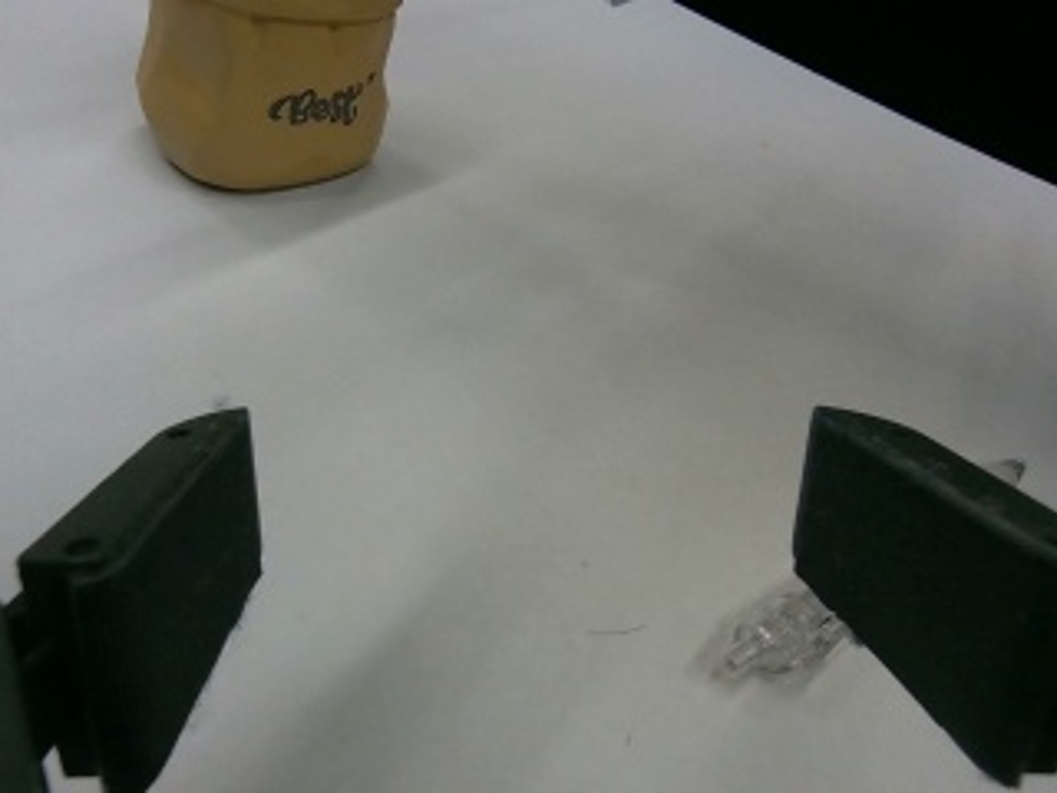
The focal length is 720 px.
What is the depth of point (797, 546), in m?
0.100
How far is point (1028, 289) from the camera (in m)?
0.336
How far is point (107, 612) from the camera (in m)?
0.061
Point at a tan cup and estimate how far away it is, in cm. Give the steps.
Location: (259, 74)
Edges: (140, 95), (384, 95)
Apparent size = 384 - 140 = 244 px
Actual size ≈ 7.9 cm
Distance from the camera = focal length · actual size / apparent size = 720 · 7.9 / 244 = 23.3 cm
